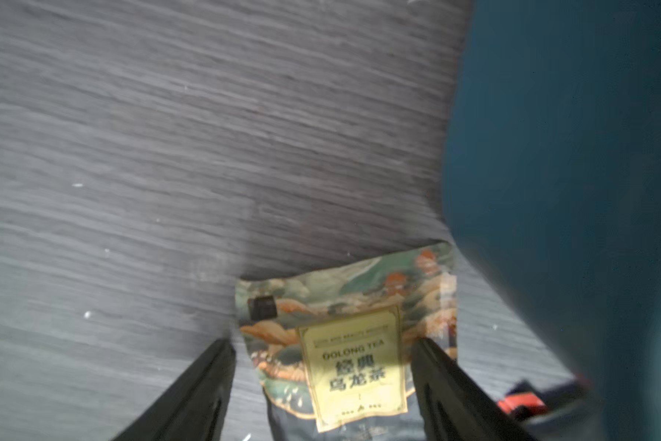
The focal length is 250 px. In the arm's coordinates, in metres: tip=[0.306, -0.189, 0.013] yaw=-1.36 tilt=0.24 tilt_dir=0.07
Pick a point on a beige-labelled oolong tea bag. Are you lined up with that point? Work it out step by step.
Beige-labelled oolong tea bag: pixel (356, 357)
Where the gripper would land: (315, 355)
Offset right in the image ≈ 0.013 m
Offset up in the image ≈ 0.005 m
Image right, in the arm's axes = (cos(yaw), sin(yaw)) = (cos(-1.36), sin(-1.36)) = (0.209, -0.978)
Image up, in the arm's axes = (-sin(yaw), cos(yaw)) = (0.978, 0.209)
Move = offset right · image right + offset up · image up = 0.013 · (0.209, -0.978) + 0.005 · (0.978, 0.209) = (0.008, -0.012) m
New position = tip + move = (0.306, -0.189) + (0.008, -0.012) = (0.314, -0.201) m
Distance to move = √(0.008² + (-0.012)²) = 0.014 m
Lined up (within 0.02 m)? 0.014 < 0.02, so yes
